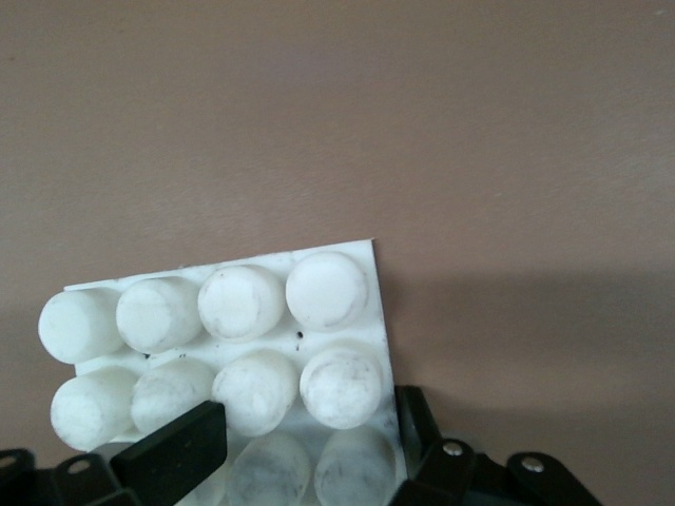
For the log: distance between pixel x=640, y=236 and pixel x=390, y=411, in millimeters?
105 millimeters
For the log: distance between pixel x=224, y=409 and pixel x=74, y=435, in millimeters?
57 millimeters
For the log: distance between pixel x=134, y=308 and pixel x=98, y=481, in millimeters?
60 millimeters
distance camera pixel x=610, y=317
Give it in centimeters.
13.9 centimeters
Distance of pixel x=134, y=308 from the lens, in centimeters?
14.3 centimeters
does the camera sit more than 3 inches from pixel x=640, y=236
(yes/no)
yes
